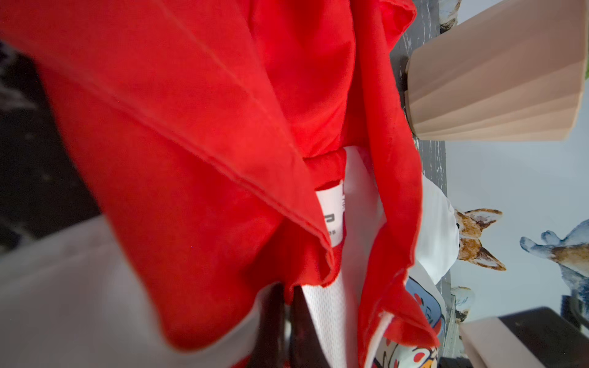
the point at 426,109 distance to camera: 23 cm
the point at 492,88 or the point at 240,115 in front: The point at 240,115
larger camera distance the point at 441,50 or the beige ribbed pot @ 494,79: The point at 441,50
z offset the point at 387,144 from the point at 229,44: 6 cm
the point at 426,109 to the beige ribbed pot @ 494,79 dist: 6 cm
point-to-point distance the point at 387,144–the point at 240,115: 10 cm
line length the point at 492,88 to the point at 441,50: 6 cm
